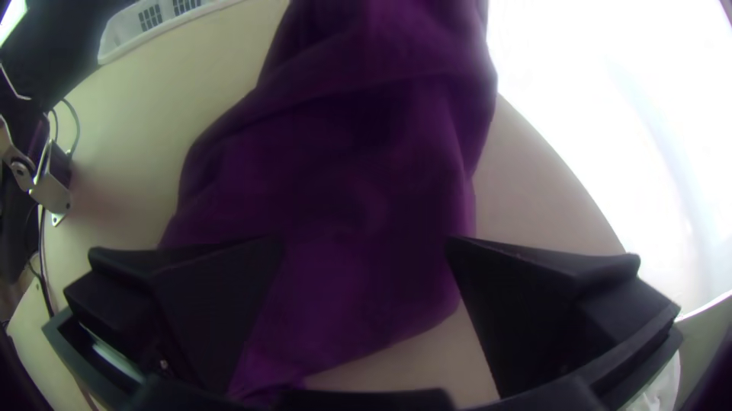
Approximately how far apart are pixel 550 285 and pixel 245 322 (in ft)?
0.30

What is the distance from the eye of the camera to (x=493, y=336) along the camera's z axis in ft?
0.22

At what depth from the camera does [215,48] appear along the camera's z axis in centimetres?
33.5

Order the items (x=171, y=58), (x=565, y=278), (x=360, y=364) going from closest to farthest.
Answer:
1. (x=565, y=278)
2. (x=360, y=364)
3. (x=171, y=58)

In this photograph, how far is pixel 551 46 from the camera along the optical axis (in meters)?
0.45

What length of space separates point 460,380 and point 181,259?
10.08 inches

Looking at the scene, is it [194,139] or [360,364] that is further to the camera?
[194,139]

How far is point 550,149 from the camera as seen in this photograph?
0.37 meters

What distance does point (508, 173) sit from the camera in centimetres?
31.5

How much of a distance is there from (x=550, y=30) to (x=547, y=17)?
0.03 meters

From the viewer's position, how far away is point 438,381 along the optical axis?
17.7 cm

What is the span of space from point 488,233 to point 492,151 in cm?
12.3

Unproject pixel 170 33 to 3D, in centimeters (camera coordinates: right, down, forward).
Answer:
(-38.1, -27.4, 34.5)

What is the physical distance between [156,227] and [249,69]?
240 millimetres

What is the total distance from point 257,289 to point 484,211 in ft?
0.86

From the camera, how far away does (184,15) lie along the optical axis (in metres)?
0.36

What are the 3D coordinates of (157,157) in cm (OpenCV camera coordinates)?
(-24.0, -2.0, 22.9)

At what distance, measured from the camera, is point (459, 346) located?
0.20 metres

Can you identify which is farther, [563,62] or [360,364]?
[563,62]

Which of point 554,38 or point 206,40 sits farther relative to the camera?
point 554,38

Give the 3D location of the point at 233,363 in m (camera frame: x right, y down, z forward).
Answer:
(-0.044, 0.063, 0.061)

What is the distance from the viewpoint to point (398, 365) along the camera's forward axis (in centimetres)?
18.2

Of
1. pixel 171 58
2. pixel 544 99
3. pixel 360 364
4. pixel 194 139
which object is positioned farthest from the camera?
pixel 544 99
